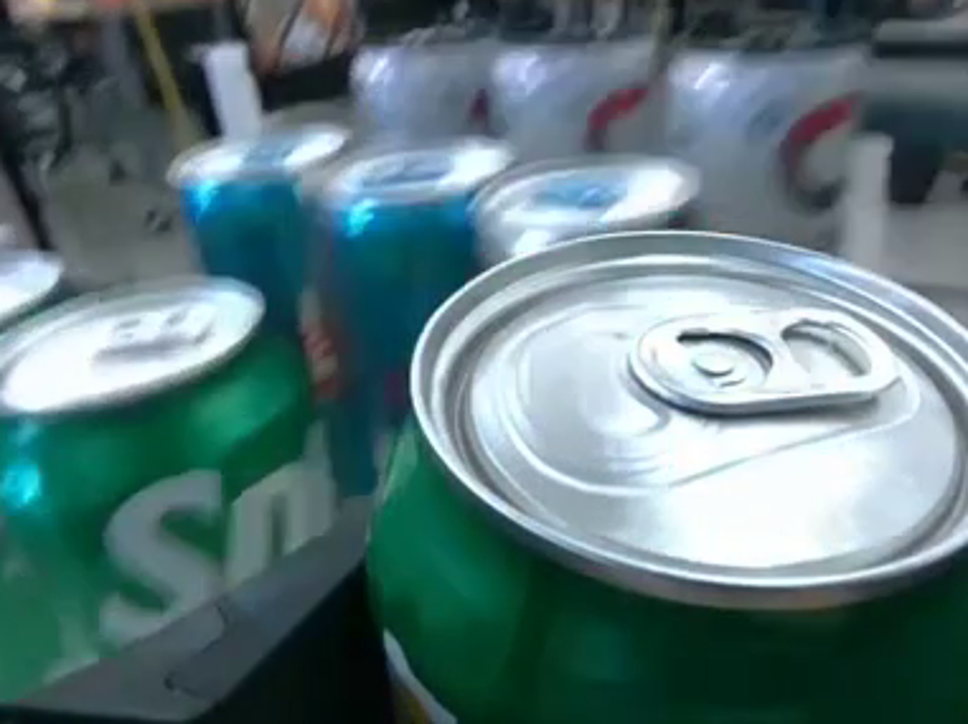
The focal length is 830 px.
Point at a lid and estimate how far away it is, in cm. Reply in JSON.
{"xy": [730, 422], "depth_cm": 5.9}
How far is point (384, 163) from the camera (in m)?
0.24
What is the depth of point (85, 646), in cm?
18.4
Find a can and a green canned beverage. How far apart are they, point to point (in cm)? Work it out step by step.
Can: at (562, 201), depth ≈ 19.1 cm
Green canned beverage: at (138, 395), depth ≈ 15.7 cm
Difference in the image plane ≈ 9.2 cm
Depth difference = 19.1 - 15.7 = 3.4 cm
Straight-line distance = √(difference in the image plane² + depth difference²) = √(9.2² + 3.4²) = 9.8 cm
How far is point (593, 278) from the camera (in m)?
0.08
